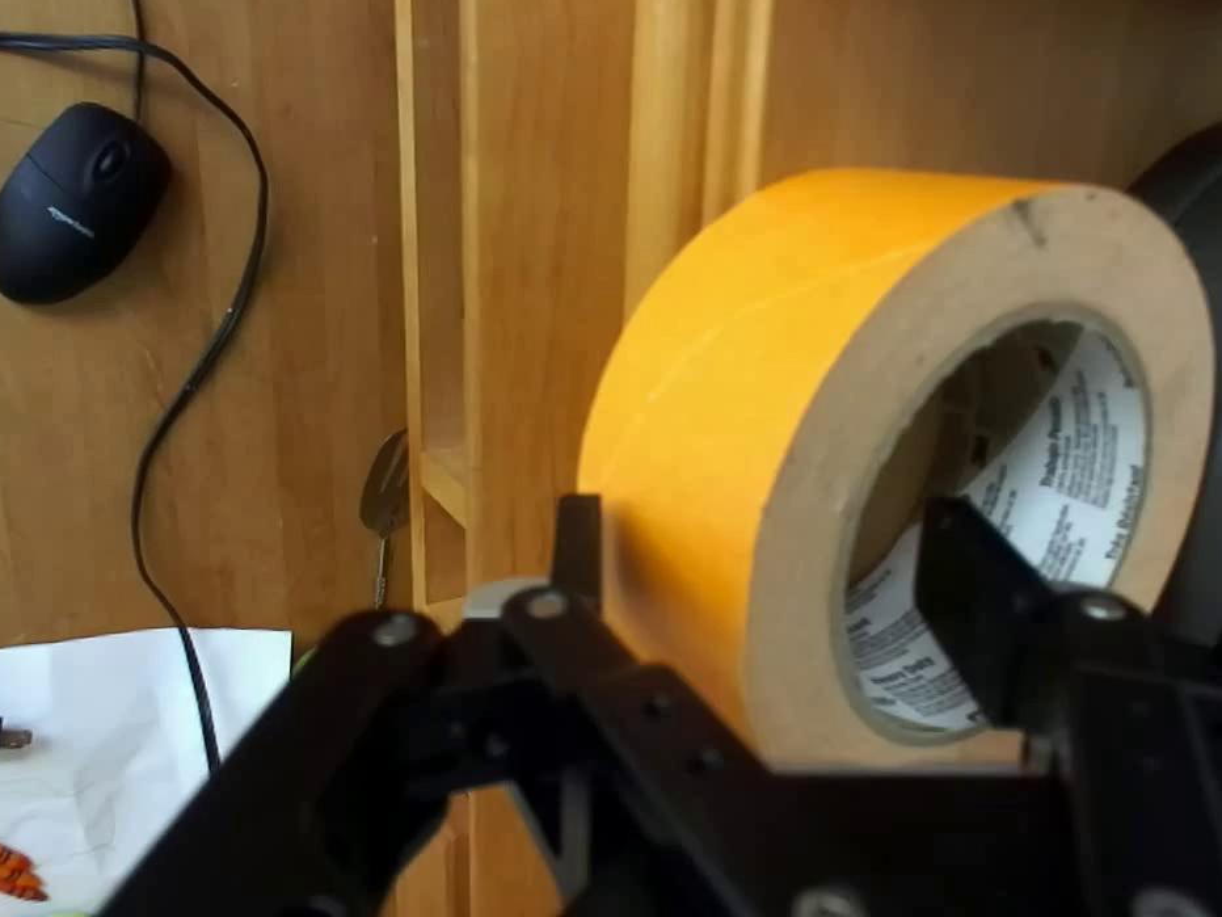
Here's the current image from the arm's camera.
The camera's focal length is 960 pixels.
Sweeping a ruler's edge top-to-bottom across the picture, which object does it meet first, the tape located at (918, 335) or the black mouse located at (84, 186)? Answer: the black mouse
Would shifting the tape located at (918, 335) a little to the left in the picture bring it closer to the black mouse located at (84, 186) there? Answer: yes
Which side of the tape located at (918, 335) is the inner side, facing the black mouse located at (84, 186), in the image, left or right? Answer: left
